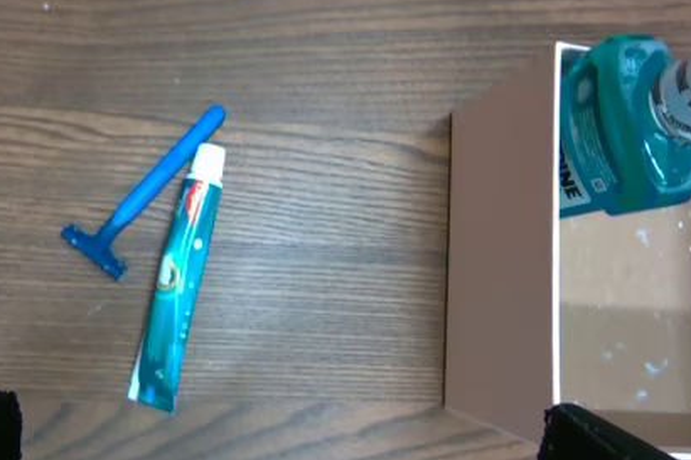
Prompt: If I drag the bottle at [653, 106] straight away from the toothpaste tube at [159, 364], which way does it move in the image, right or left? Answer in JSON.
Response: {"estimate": "right"}

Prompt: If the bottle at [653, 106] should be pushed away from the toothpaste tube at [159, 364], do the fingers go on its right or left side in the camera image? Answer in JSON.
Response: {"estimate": "left"}

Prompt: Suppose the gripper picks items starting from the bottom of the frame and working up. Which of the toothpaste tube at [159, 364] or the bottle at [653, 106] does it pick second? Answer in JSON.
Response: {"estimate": "the bottle"}

